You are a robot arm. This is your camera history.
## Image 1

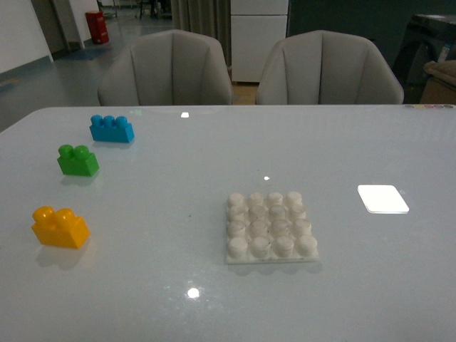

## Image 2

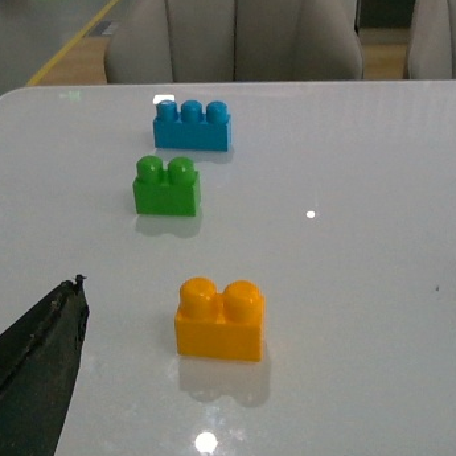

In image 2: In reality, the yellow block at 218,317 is 6.4 cm wide.
